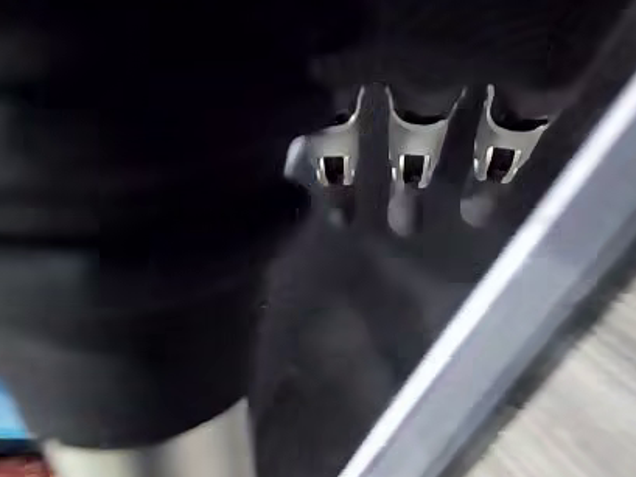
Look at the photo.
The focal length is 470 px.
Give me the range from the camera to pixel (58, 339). 6.2 cm.
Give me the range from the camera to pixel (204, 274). 6.3 cm.
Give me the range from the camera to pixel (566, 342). 61.4 cm.
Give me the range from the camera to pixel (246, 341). 7.4 cm.
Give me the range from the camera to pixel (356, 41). 6.8 cm.
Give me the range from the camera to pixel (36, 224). 5.7 cm.
